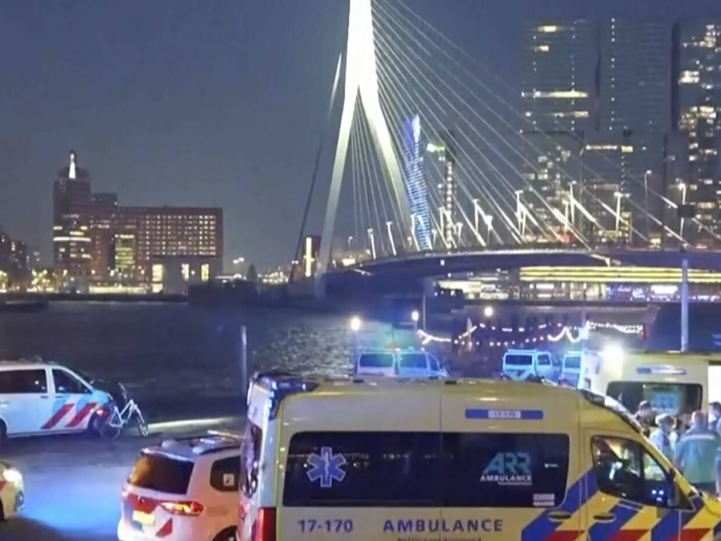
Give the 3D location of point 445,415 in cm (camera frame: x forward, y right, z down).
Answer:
(1206, 67, 115)

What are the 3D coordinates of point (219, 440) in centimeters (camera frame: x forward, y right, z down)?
(1466, -137, 166)

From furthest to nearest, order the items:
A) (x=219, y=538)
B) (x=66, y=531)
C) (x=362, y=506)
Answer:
(x=66, y=531) > (x=219, y=538) > (x=362, y=506)

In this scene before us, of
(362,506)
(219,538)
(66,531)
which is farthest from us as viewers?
(66,531)

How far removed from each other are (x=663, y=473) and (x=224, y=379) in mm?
53633

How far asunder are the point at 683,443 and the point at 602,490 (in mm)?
5568

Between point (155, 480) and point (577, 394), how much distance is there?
13.6ft

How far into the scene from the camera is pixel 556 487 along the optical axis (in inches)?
479

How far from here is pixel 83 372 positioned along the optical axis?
69.5m

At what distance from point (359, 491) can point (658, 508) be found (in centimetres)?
257

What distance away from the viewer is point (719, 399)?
826 inches

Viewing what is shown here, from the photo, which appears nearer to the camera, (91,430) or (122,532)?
(122,532)

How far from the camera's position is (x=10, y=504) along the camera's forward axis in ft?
53.9

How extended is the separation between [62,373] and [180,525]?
1450cm

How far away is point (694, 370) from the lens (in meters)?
21.0

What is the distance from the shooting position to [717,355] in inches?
828

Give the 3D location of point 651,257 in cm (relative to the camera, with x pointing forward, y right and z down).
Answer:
(7345, 1371, -59)

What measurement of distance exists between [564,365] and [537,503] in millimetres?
25947

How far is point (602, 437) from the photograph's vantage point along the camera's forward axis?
40.6 ft

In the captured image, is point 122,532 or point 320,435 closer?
point 320,435

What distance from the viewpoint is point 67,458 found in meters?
24.4

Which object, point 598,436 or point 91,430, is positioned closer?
point 598,436

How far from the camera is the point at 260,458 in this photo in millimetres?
11740
